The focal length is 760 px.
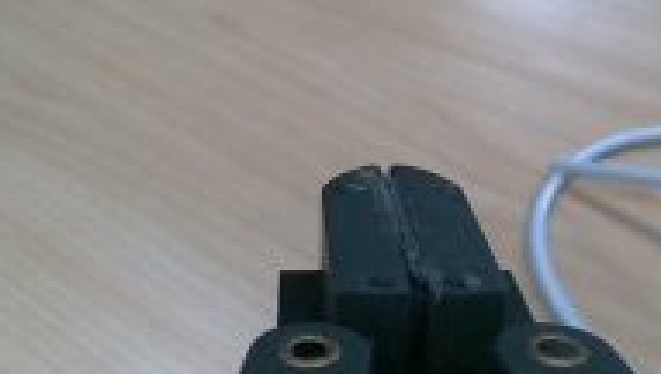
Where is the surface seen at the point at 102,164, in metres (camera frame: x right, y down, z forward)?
(-0.086, -0.009, 0.285)

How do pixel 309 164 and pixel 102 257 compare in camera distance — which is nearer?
pixel 102 257

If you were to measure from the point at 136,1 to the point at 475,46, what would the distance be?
0.17m

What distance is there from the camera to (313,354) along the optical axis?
0.239 ft

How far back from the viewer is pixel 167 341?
22.3cm

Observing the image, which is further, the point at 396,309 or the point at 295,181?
the point at 295,181

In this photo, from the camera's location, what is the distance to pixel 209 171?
28.1cm

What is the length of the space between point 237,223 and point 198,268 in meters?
0.02

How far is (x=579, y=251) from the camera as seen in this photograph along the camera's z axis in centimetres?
24.7

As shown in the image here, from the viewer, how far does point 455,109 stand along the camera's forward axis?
30.6 centimetres

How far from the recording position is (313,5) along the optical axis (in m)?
0.37

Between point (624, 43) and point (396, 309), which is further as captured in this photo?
point (624, 43)

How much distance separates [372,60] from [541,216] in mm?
117

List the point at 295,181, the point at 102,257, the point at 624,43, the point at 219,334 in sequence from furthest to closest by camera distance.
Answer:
the point at 624,43 → the point at 295,181 → the point at 102,257 → the point at 219,334

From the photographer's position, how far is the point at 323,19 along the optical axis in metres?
0.36

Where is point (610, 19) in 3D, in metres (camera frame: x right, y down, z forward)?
(0.133, -0.080, 0.359)

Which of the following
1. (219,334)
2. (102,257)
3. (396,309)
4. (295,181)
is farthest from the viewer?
(295,181)

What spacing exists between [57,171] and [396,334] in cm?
23.1

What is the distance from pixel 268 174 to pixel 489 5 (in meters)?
0.16

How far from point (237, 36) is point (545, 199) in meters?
0.17

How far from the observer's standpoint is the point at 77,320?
0.753 feet

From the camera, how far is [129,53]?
0.34 meters

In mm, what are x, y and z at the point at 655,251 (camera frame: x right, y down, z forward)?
(107, 21, 246)
